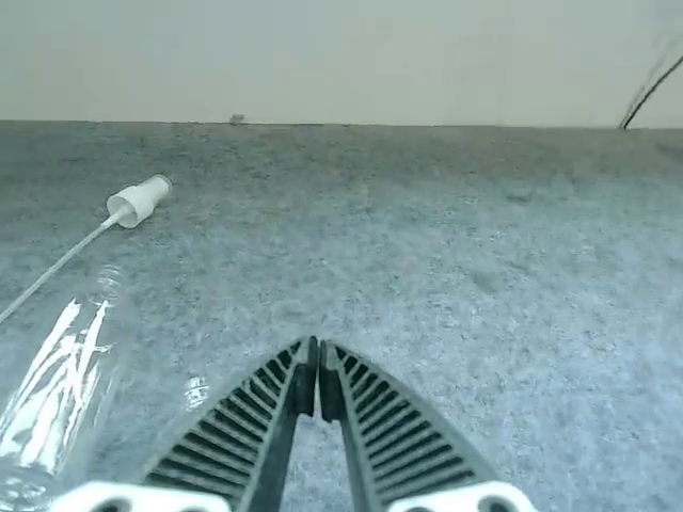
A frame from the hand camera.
How far away from the viewer does the point at (62, 69) sit? Reply in plain English.
Relative to the camera, the point at (62, 69) sits at a depth of 38.4 cm.

closer one? the point at (539, 441) / the point at (648, 158)
Reply in plain English.
Between the point at (648, 158) and the point at (539, 441), the nearer to the camera turns out to be the point at (539, 441).

Find the depth of the point at (136, 132). Reply in plain English.
The point at (136, 132) is at a depth of 40.3 cm.

What's the distance between the point at (320, 276) and the point at (648, 158)? Reply in plain English.
The distance separating the point at (320, 276) and the point at (648, 158) is roughly 36.3 cm.

Looking at this photo, what's the depth of the point at (320, 276)? Reply in plain English.
The camera is separated from the point at (320, 276) by 29.3 cm.

Let me check the distance from the point at (136, 132) to the point at (502, 445). Reply in plain English.
The direct distance between the point at (136, 132) and the point at (502, 445) works out to 36.3 cm.

